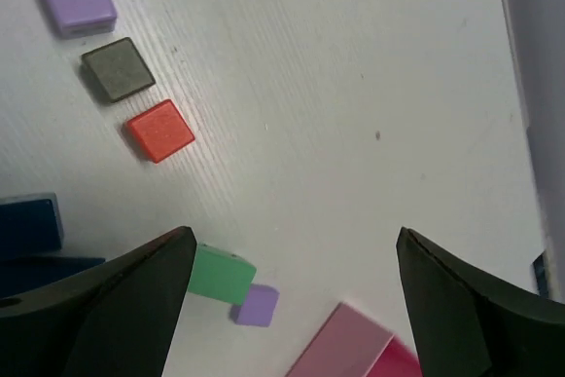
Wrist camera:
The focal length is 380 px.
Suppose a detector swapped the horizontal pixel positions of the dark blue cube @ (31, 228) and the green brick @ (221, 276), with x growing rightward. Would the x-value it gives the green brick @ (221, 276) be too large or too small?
Too small.
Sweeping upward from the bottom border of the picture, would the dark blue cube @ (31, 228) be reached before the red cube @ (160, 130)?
Yes.
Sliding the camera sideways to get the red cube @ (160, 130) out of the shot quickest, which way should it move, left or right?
Right.
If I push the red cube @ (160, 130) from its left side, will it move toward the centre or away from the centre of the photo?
Toward the centre.
